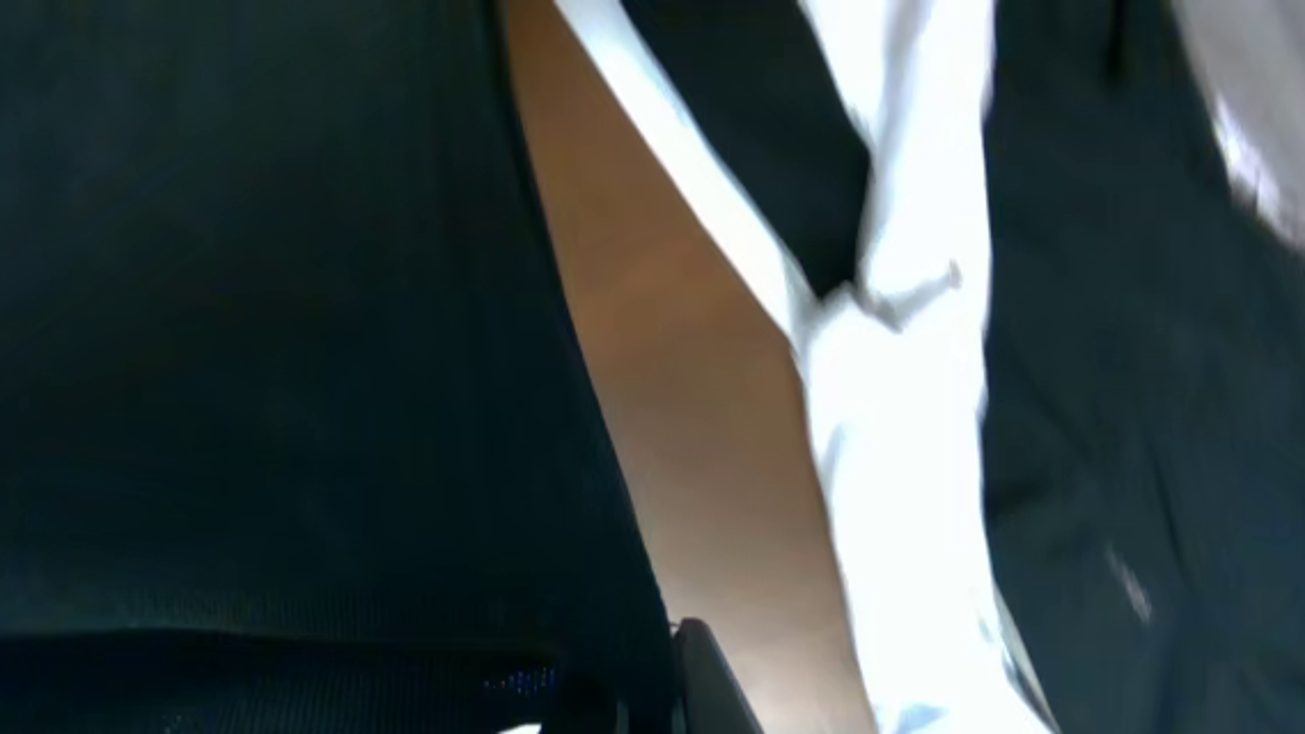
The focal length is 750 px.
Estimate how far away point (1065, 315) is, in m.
0.329
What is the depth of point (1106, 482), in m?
0.339
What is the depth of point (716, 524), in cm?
38.2
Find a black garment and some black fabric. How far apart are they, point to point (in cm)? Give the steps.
Black garment: at (1189, 496), depth ~ 33.9 cm
Black fabric: at (735, 47), depth ~ 34.4 cm
Gap in the image plane ~ 29.5 cm
Depth gap = 34.4 - 33.9 = 0.5 cm
Total distance = sqrt(gap in the image plane**2 + depth gap**2) = sqrt(29.5**2 + 0.5**2) = 29.5 cm
